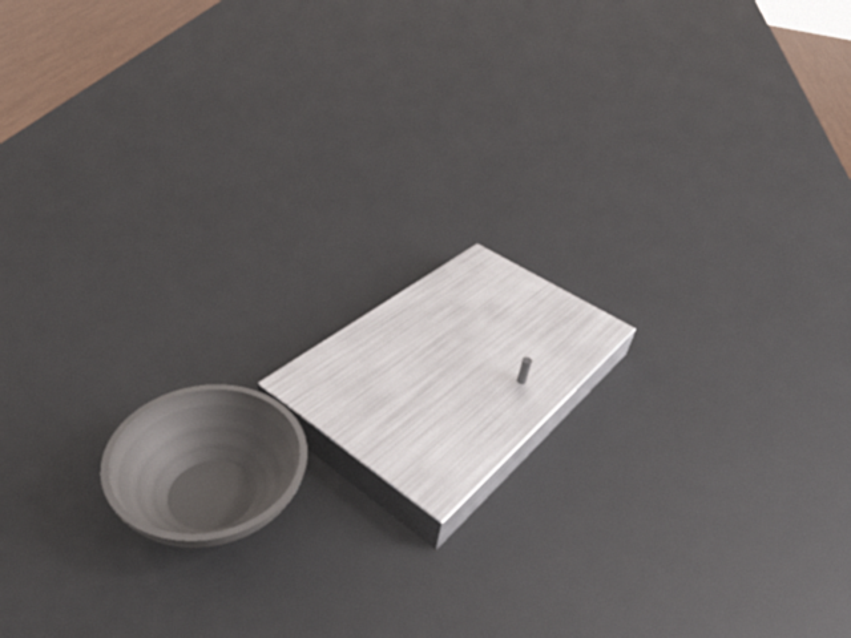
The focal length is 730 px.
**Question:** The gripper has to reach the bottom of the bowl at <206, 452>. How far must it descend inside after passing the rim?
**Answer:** 1.0 inches

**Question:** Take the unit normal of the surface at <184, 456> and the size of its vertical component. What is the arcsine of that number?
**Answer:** 49 deg

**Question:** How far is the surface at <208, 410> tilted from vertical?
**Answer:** 31 deg

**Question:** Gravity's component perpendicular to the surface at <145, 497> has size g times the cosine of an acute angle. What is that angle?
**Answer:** 44 deg

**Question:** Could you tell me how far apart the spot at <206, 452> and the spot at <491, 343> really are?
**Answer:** 6.1 inches

